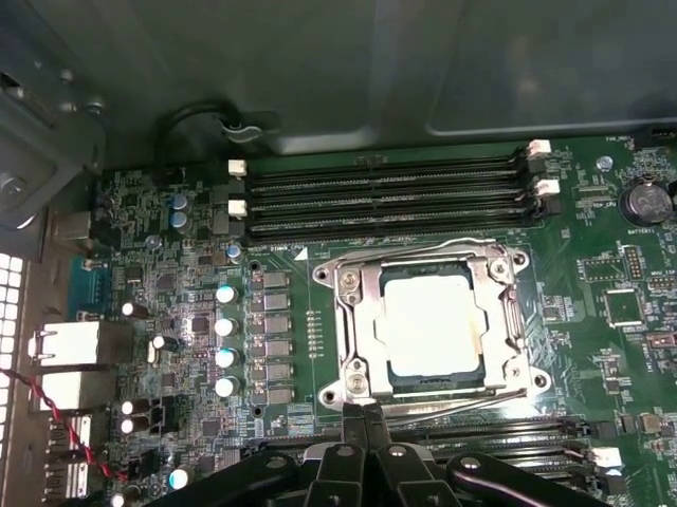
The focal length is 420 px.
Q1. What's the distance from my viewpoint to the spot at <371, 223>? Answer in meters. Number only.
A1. 0.202

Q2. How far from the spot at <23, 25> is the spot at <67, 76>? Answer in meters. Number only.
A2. 0.021

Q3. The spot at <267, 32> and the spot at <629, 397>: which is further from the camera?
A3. spot at <629, 397>

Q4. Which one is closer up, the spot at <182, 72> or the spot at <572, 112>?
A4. spot at <182, 72>

